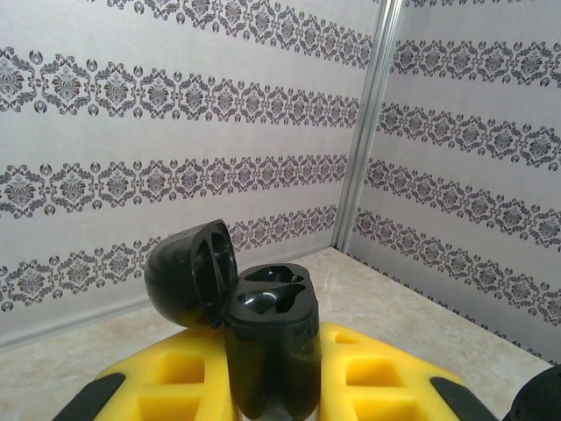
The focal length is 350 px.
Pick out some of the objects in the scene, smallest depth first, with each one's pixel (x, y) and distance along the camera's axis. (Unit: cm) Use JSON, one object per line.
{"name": "black rounded object", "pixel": [273, 345], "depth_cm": 6.4}
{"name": "black rounded object", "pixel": [190, 276], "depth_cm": 6.6}

